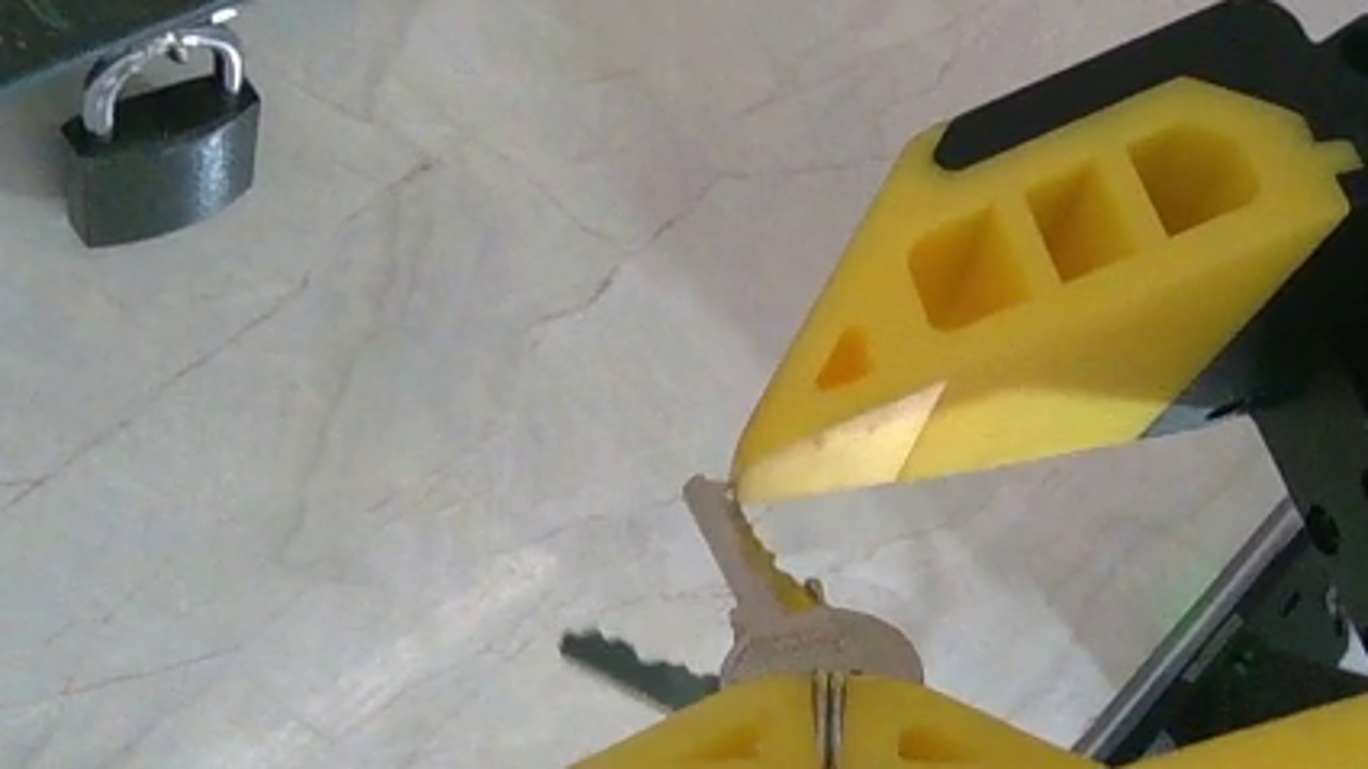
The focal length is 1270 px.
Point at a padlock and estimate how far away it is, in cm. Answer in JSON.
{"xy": [156, 156], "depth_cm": 21.3}
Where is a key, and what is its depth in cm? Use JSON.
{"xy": [787, 629], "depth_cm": 10.8}
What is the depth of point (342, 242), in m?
0.265
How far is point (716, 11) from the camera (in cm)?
33.1
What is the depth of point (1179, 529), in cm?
50.0
